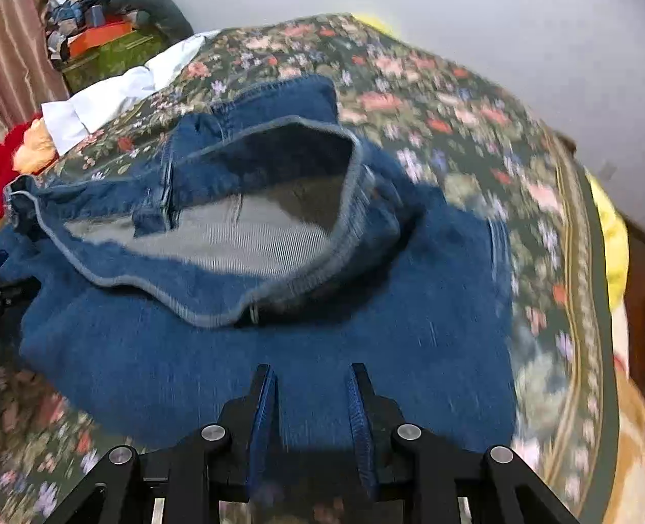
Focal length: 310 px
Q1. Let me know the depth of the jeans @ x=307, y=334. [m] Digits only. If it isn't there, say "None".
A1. 0.160

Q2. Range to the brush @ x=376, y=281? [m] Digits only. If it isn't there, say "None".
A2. None

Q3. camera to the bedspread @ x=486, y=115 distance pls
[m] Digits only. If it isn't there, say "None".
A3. 0.353

